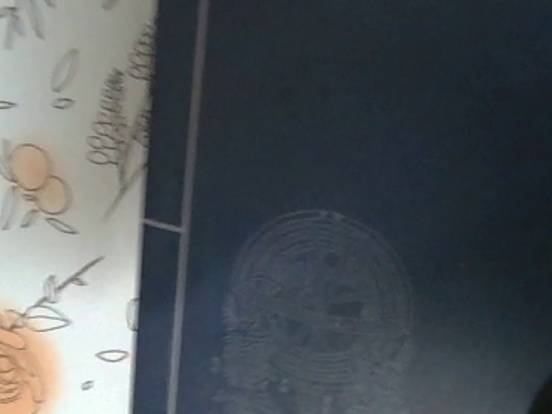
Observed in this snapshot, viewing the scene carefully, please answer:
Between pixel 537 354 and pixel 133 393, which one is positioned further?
pixel 133 393

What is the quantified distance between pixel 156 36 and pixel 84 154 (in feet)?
0.095

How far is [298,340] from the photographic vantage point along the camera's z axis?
0.333 ft

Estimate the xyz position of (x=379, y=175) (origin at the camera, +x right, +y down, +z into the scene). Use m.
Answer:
(0.016, -0.005, 0.091)

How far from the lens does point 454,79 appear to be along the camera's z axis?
84 mm

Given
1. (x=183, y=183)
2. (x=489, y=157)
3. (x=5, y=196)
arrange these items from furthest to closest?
(x=5, y=196) > (x=183, y=183) > (x=489, y=157)

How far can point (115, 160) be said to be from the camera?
0.377 feet

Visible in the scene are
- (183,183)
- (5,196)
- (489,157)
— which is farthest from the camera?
(5,196)

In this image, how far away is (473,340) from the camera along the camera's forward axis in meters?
0.090

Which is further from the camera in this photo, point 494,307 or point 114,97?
point 114,97

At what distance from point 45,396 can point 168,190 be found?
0.064 meters

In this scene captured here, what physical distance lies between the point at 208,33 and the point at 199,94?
0.010 m

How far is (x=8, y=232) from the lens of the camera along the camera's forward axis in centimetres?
12.8

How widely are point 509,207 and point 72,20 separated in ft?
0.280

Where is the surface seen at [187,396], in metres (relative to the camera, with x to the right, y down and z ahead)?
(-0.017, 0.037, 0.114)

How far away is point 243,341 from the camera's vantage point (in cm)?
10.6

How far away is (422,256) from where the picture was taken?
90 millimetres

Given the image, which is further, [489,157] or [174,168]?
[174,168]

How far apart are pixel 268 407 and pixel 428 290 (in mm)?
38

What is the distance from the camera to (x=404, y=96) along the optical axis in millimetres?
87

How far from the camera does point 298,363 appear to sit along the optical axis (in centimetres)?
10.3

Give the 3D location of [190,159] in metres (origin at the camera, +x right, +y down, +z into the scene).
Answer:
(-0.015, -0.008, 0.104)

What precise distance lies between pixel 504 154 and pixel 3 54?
0.320 feet
